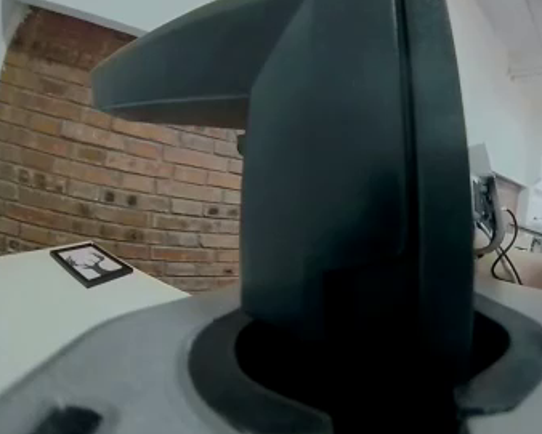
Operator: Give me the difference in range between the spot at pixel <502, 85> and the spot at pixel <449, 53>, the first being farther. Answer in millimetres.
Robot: 1542
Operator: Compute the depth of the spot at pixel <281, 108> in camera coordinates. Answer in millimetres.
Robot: 74
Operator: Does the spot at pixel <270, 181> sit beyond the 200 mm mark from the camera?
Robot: No
